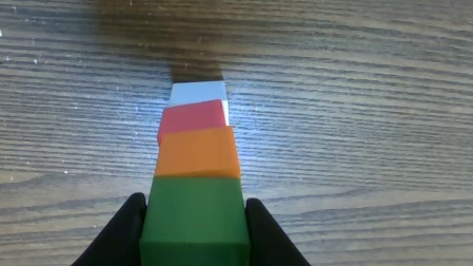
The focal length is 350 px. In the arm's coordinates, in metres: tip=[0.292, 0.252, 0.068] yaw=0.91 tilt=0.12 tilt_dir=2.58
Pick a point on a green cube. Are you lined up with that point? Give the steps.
Green cube: pixel (194, 233)
Spot straight below the gripper: (194, 217)
Gap right in the picture ≈ 0.000 m
Gap up in the picture ≈ 0.008 m, after correcting for the viewing angle (in raw pixels, the point is below the landing spot)
Picture right, in the arm's axes = (cos(yaw), sin(yaw)) = (cos(0.91), sin(0.91)) = (0.614, 0.790)
Picture up, in the arm's axes = (-sin(yaw), cos(yaw)) = (-0.790, 0.614)
Move = gap right × picture right + gap up × picture up = 0.000 × (0.614, 0.790) + 0.008 × (-0.790, 0.614) = (-0.006, 0.005) m
Goal = tip + move = (0.292, 0.252) + (-0.006, 0.005) = (0.286, 0.257) m
Length of the move = √((-0.006)² + 0.005²) = 0.008 m
Lined up (within 0.02 m)? 0.008 < 0.02, so yes
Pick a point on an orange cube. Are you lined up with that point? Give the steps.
Orange cube: pixel (195, 152)
Spot straight below the gripper: (194, 217)
Gap right in the picture ≈ 0.000 m
Gap up in the picture ≈ 0.011 m
Picture right, in the arm's axes = (cos(yaw), sin(yaw)) = (cos(0.91), sin(0.91)) = (0.614, 0.790)
Picture up, in the arm's axes = (-sin(yaw), cos(yaw)) = (-0.790, 0.614)
Move = gap right × picture right + gap up × picture up = 0.000 × (0.614, 0.790) + 0.011 × (-0.790, 0.614) = (-0.009, 0.007) m
Goal = tip + move = (0.292, 0.252) + (-0.009, 0.007) = (0.283, 0.259) m
Length of the move = √((-0.009)² + 0.007²) = 0.011 m
Lined up (within 0.02 m)? 0.011 < 0.02, so yes
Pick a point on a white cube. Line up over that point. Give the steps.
White cube: pixel (200, 91)
Spot straight below the gripper: (194, 217)
Gap right in the picture ≈ 0.001 m
Gap up in the picture ≈ 0.016 m
Picture right, in the arm's axes = (cos(yaw), sin(yaw)) = (cos(0.91), sin(0.91)) = (0.614, 0.790)
Picture up, in the arm's axes = (-sin(yaw), cos(yaw)) = (-0.790, 0.614)
Move = gap right × picture right + gap up × picture up = 0.001 × (0.614, 0.790) + 0.016 × (-0.790, 0.614) = (-0.012, 0.011) m
Goal = tip + move = (0.292, 0.252) + (-0.012, 0.011) = (0.280, 0.263) m
Length of the move = √((-0.012)² + 0.011²) = 0.016 m
Lined up before the move (within 0.02 m)? 0.016 < 0.02, so yes
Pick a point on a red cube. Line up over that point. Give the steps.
Red cube: pixel (194, 116)
Spot straight below the gripper: (194, 217)
Gap right in the picture ≈ -0.002 m
Gap up in the picture ≈ 0.014 m
Picture right, in the arm's axes = (cos(yaw), sin(yaw)) = (cos(0.91), sin(0.91)) = (0.614, 0.790)
Picture up, in the arm's axes = (-sin(yaw), cos(yaw)) = (-0.790, 0.614)
Move = gap right × picture right + gap up × picture up = -0.002 × (0.614, 0.790) + 0.014 × (-0.790, 0.614) = (-0.012, 0.007) m
Goal = tip + move = (0.292, 0.252) + (-0.012, 0.007) = (0.280, 0.259) m
Length of the move = √((-0.012)² + 0.007²) = 0.014 m
Lined up before the move (within 0.02 m)? 0.014 < 0.02, so yes
